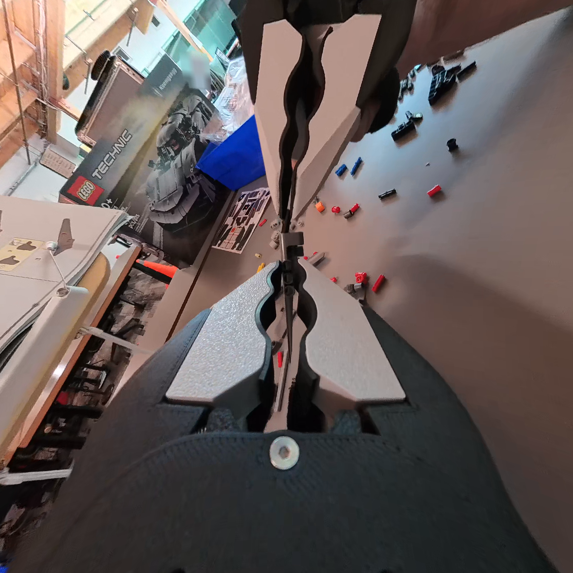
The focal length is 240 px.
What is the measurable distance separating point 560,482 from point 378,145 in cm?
32.1

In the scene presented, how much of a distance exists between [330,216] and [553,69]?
8.14 inches

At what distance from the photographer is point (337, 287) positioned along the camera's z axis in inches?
4.18

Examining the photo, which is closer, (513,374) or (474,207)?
(513,374)

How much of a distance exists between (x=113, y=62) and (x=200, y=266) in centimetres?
64.4

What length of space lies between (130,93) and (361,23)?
865 millimetres

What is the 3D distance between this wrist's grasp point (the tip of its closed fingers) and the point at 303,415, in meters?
0.128

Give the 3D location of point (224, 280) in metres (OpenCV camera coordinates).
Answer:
(-0.108, -0.010, 0.418)

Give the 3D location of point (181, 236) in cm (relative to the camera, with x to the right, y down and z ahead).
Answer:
(-24.6, -11.7, 56.1)

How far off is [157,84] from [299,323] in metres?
0.611

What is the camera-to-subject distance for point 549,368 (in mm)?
120

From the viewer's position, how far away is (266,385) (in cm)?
7.5

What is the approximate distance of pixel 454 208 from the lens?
192mm

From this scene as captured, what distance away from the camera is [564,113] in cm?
16.9

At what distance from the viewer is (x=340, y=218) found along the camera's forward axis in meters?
0.283

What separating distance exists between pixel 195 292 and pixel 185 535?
0.476 m

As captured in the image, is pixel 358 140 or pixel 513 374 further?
pixel 358 140

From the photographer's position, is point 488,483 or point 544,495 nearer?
point 488,483

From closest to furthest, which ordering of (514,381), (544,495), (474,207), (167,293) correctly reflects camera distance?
(544,495) < (514,381) < (474,207) < (167,293)

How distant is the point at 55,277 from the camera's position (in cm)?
27.3

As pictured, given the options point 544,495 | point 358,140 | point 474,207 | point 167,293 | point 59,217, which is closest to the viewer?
point 544,495

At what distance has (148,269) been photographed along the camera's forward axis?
1.845 metres

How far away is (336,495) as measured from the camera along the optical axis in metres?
0.043

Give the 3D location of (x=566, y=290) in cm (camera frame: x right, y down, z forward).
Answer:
(14.9, 0.2, 12.8)

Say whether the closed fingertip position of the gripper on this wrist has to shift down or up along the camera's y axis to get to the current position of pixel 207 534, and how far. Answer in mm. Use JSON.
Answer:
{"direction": "down", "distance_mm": 56}

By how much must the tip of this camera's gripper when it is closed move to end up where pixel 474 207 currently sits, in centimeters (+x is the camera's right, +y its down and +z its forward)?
(14.2, -4.4, 2.9)

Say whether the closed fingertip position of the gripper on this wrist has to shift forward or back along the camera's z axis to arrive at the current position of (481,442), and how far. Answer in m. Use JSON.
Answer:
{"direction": "back", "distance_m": 0.097}
